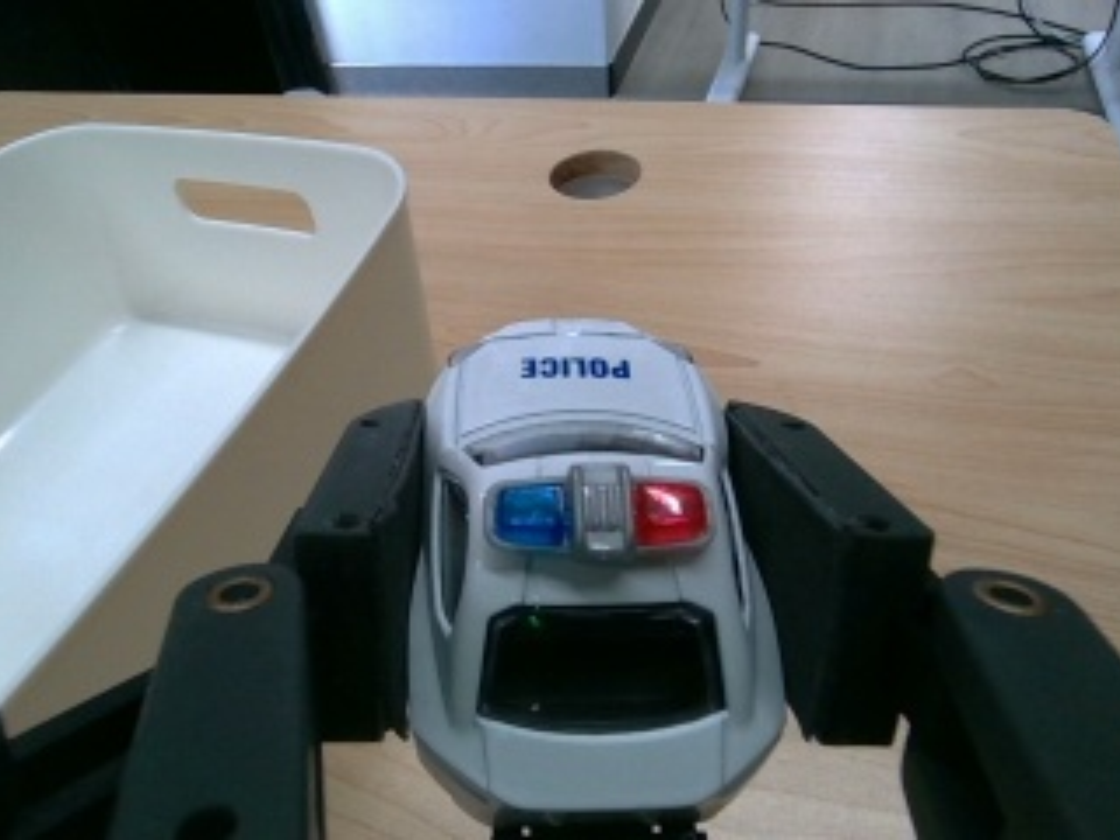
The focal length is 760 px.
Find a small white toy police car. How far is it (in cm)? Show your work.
Location: (596, 684)
Endpoints: (418, 572), (754, 572)
Apparent size = 754 − 418 = 336 px
True size ≈ 3.7 cm
Depth = focal length × true size ÷ apparent size = 760 × 3.7 ÷ 336 = 8.4 cm
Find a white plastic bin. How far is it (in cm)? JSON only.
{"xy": [82, 362], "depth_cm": 35.5}
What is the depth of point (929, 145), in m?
0.390
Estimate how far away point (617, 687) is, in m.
0.076
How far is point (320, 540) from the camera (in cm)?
7.0
